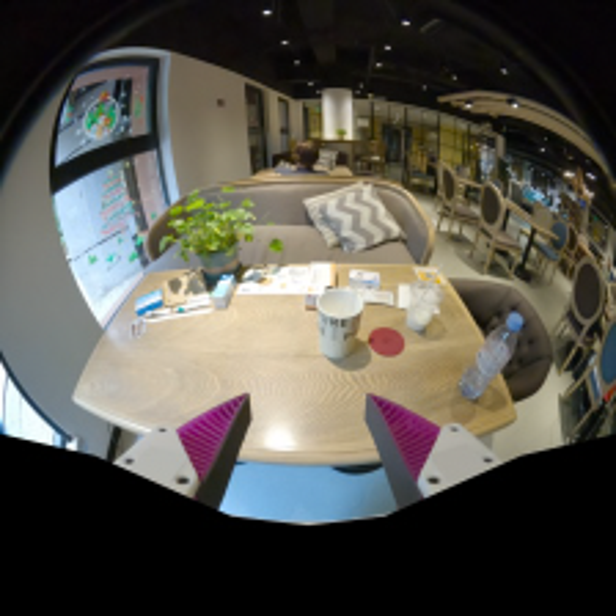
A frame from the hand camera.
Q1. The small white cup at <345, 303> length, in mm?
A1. 146 mm.

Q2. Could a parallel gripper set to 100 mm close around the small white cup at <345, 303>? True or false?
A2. True.

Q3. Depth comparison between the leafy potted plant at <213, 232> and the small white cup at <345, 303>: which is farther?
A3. The leafy potted plant.

